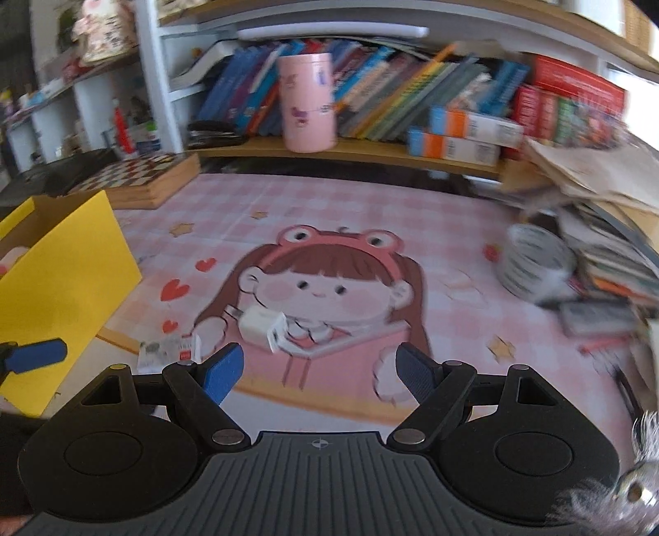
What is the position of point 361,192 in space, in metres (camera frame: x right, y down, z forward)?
(0.061, -0.117, 0.429)

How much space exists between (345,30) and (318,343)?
0.455 metres

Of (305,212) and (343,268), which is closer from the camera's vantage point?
(343,268)

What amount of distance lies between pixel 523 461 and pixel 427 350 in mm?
191

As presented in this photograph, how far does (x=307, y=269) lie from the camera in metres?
0.307

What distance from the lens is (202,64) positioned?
0.434 meters

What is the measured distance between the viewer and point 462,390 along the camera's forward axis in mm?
72

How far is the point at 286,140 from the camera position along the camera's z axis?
468mm

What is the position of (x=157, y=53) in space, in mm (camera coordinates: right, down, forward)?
(-293, -400, 393)

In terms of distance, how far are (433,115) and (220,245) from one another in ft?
1.153

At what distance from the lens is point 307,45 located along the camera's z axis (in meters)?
0.415

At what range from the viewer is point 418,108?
428 millimetres

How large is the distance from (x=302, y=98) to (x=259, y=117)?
5.88 inches

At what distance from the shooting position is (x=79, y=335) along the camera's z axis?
228 millimetres

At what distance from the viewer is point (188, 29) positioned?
433 millimetres

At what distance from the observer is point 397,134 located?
0.467 metres

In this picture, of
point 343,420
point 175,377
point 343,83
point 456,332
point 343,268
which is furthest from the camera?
point 343,83

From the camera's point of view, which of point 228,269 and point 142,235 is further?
point 142,235

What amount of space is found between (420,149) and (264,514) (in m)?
0.481

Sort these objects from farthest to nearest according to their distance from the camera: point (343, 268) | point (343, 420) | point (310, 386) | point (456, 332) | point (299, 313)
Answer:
point (343, 268) > point (299, 313) > point (456, 332) > point (310, 386) > point (343, 420)

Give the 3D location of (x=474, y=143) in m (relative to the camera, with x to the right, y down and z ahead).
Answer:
(0.234, -0.197, 0.391)

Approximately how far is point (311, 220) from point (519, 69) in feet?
1.388

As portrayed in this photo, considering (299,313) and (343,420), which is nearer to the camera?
(343,420)
